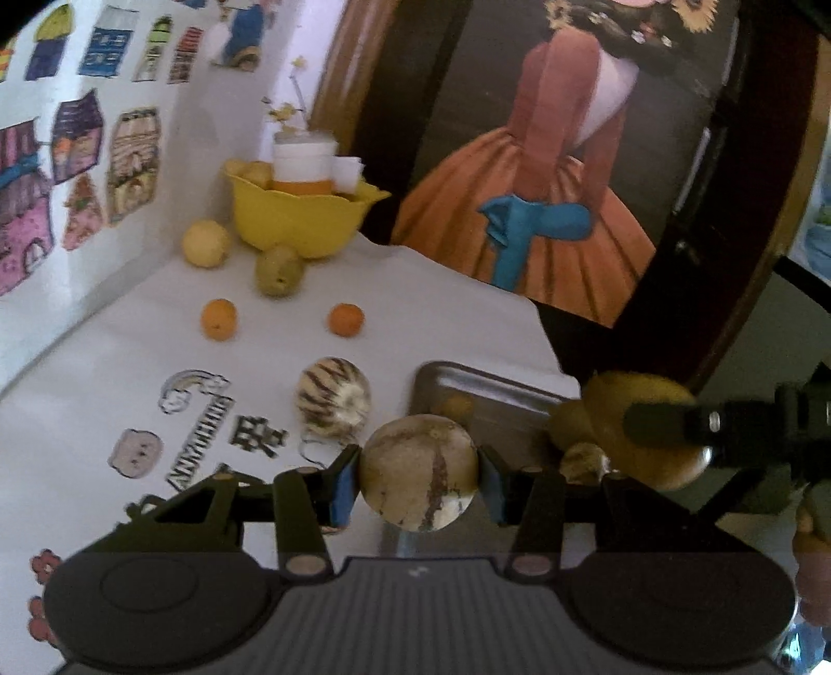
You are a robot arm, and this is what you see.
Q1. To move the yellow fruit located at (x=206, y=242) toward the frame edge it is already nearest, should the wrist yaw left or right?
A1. Right

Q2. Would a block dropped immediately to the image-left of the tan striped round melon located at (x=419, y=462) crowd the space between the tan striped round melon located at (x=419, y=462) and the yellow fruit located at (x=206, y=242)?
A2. Yes

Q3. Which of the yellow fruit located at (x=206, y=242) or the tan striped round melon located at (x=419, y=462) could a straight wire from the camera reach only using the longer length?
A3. The yellow fruit

